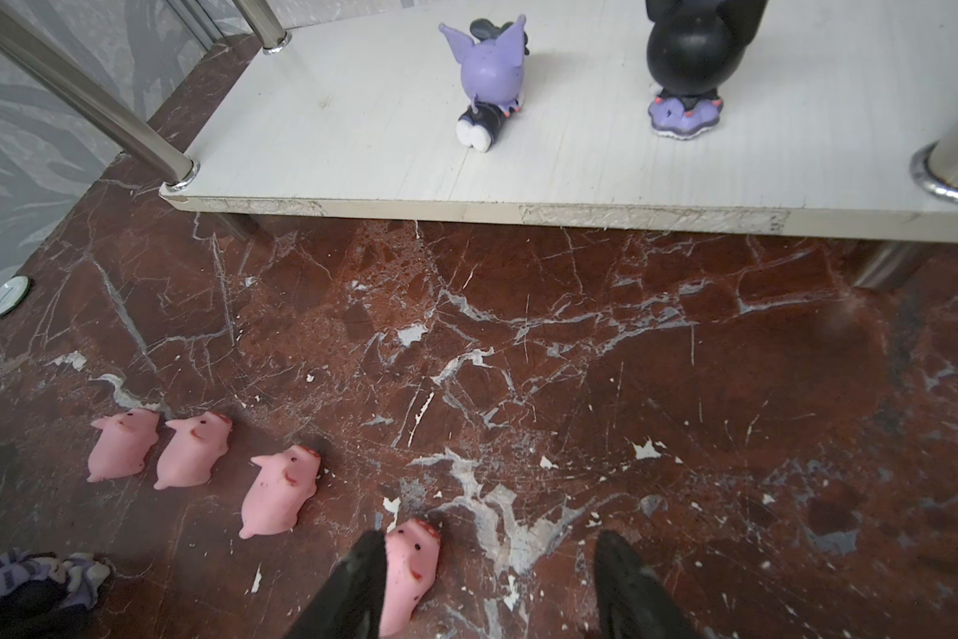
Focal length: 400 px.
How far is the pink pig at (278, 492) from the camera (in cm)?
21.4
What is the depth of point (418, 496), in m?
0.221
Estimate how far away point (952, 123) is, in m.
0.159
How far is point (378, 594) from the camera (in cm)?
8.9
